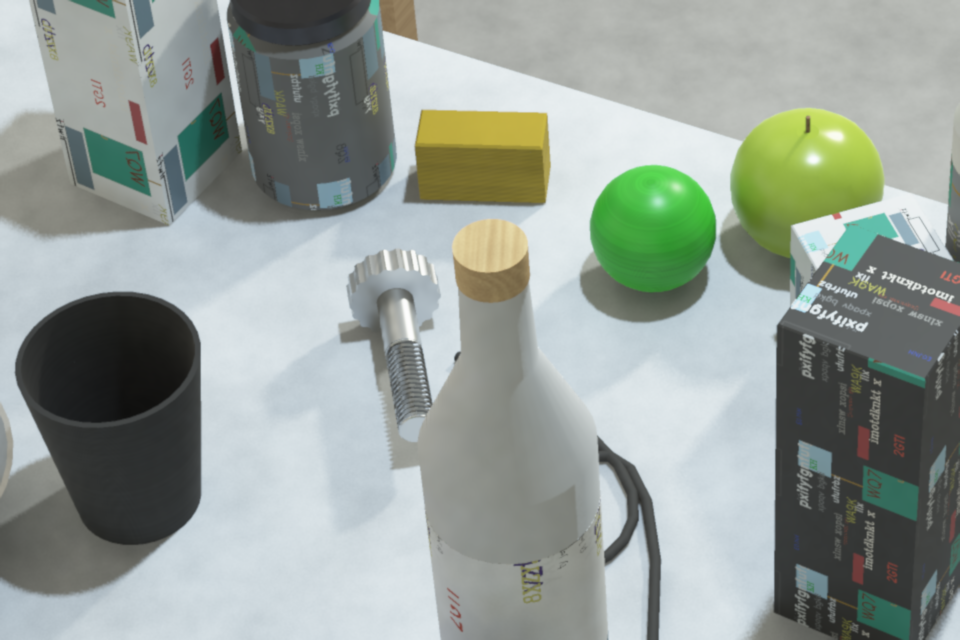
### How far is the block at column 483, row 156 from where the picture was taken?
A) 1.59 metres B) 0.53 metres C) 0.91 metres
A

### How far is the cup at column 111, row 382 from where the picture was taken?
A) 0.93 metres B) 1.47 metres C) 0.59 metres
B

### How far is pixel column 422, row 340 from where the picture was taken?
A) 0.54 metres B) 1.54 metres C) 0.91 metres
B

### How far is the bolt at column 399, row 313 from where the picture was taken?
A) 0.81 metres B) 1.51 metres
B

